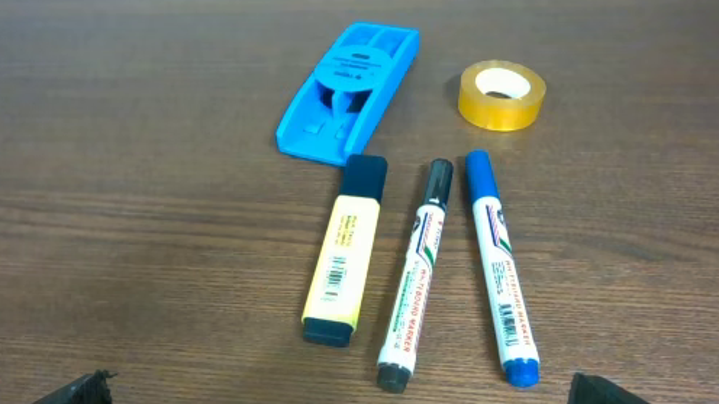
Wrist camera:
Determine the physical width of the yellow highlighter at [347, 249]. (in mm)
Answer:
About 25 millimeters across.
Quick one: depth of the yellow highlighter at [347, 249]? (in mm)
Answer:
Its depth is about 235 millimeters.
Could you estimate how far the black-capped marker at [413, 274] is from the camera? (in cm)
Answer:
Around 23.0 centimeters.
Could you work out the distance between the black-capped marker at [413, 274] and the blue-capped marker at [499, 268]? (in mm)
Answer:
Around 42 millimeters, point to point.
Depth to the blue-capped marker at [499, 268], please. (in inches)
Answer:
The camera is 9.0 inches from the blue-capped marker at [499, 268].
